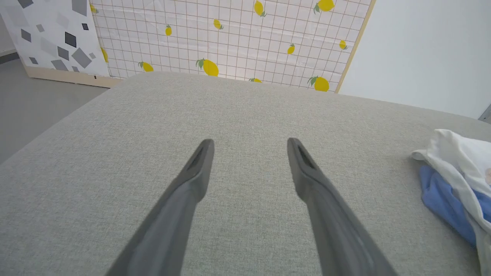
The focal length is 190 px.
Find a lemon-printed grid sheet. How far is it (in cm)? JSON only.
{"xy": [277, 42], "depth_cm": 89.9}
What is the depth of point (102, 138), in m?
0.268
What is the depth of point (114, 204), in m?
0.194
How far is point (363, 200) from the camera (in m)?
0.227
